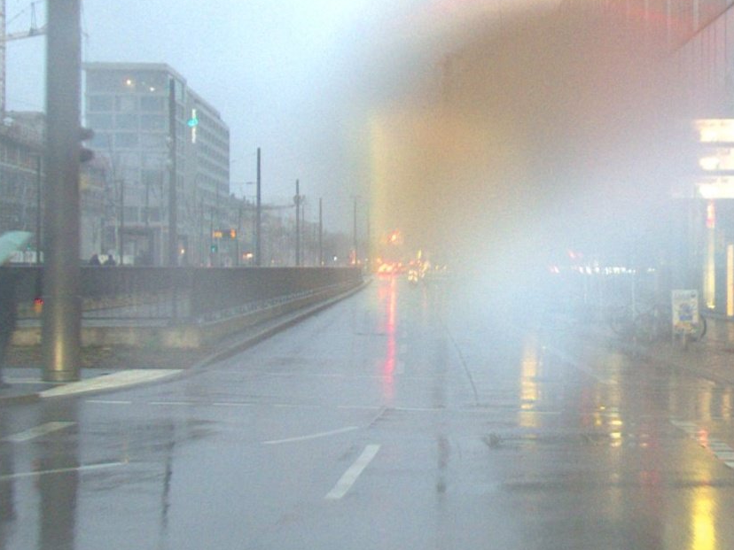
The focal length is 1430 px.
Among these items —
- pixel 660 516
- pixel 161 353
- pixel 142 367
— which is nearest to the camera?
pixel 142 367

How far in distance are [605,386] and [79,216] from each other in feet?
45.7

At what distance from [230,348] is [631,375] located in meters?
8.77

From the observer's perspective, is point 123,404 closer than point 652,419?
Yes

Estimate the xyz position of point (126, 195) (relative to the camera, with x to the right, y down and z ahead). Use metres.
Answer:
(-8.83, -2.83, 54.86)

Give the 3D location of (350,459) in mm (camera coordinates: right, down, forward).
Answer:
(-130, 1470, 12127)

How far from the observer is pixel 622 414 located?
34.3 metres

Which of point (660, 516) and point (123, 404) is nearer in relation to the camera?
point (123, 404)

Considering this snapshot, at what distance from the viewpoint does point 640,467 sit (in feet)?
112

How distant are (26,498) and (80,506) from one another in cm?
100

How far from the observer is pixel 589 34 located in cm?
2952

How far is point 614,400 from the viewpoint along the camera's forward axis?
97.2 feet

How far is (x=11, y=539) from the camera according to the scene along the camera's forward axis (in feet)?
58.9

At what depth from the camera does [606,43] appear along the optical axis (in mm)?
29573

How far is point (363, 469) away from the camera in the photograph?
11.5 metres

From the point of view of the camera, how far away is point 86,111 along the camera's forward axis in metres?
19.5

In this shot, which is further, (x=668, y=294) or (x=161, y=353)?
(x=668, y=294)

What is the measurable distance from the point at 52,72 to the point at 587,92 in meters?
13.7

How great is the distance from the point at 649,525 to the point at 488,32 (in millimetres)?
10439

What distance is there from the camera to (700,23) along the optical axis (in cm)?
4673

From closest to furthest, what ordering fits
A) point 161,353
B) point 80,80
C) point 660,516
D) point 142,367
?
1. point 80,80
2. point 142,367
3. point 161,353
4. point 660,516

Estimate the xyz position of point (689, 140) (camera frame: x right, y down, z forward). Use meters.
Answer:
(6.72, -2.68, 29.40)

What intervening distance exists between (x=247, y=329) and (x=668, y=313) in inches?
366
